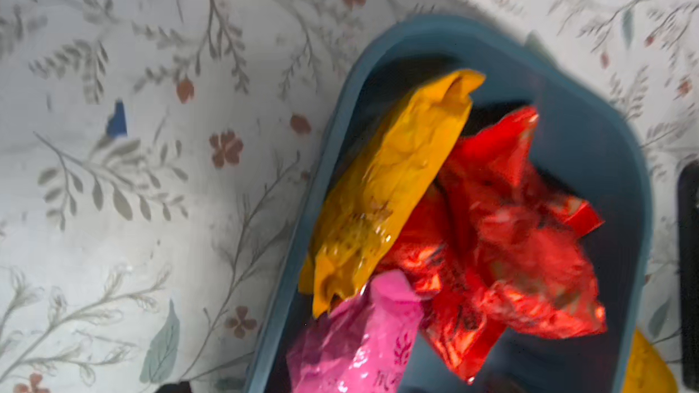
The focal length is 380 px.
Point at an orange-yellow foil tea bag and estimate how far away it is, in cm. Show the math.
Position in the image: (371, 201)
Opposite edges: (313, 294), (452, 72)
Span in pixels = sqrt((452 - 313)^2 + (294 - 72)^2) = 262 px
Physical span ≈ 10.0 cm
Depth = focal length * physical span / span in pixels = 380 * 10.0 / 262 = 14.5 cm
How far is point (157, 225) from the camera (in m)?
0.173
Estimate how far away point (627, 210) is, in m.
0.181
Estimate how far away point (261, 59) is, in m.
0.189
